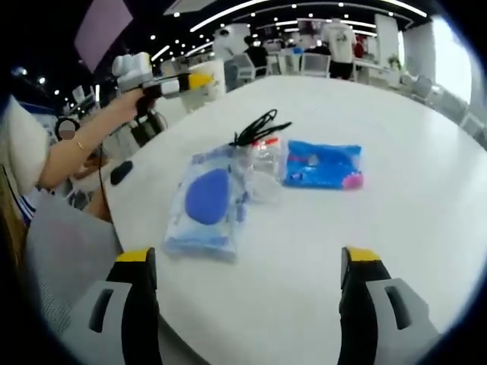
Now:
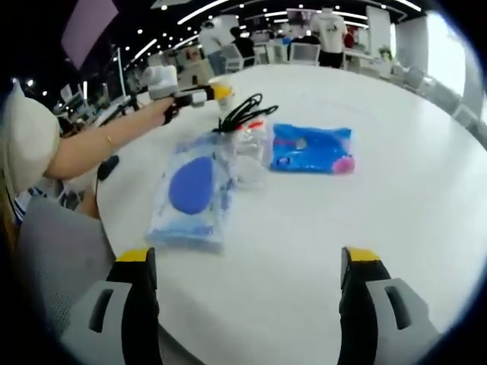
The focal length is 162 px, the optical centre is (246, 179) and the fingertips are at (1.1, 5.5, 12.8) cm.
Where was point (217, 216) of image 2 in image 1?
[232, 227]
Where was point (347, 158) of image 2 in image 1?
[357, 175]
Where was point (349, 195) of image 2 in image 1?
[358, 210]
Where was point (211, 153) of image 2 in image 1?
[226, 165]
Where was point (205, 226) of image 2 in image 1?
[220, 237]
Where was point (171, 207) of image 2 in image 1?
[187, 216]
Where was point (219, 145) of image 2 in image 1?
[235, 159]
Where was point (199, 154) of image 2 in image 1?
[215, 166]
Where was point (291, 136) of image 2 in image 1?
[303, 152]
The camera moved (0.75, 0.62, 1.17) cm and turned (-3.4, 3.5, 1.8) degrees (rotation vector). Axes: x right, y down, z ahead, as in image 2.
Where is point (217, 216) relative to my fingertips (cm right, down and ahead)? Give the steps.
Match in image 1: (232, 227)
Lens distortion: small
With the camera's turn undone = (232, 227) rotated by (3.4, -3.5, -1.8) degrees = (224, 218)
Disparity in x = 224 - 217 = 7 px, too small to triangulate
Estimated depth ≈ 19.2 cm
Right of the camera ≈ -3.6 cm
Down from the camera ≈ 4.5 cm
Offset = (right, down, depth) - fingertips = (-3.6, 4.5, 19.2) - (1.1, 5.5, 12.8) = (-4.7, -1.0, 6.4) cm
Is that point where the fingertips would close? no
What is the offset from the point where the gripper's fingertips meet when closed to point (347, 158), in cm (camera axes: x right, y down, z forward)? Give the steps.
Match in image 1: (357, 175)
Lens distortion: too large to triangulate
Estimated depth ≈ 20.2 cm
Right of the camera ≈ 14.8 cm
Down from the camera ≈ -3.1 cm
Offset = (right, down, depth) - fingertips = (14.8, -3.1, 20.2) - (1.1, 5.5, 12.8) = (13.7, -8.6, 7.4) cm
Is that point where the fingertips would close? no
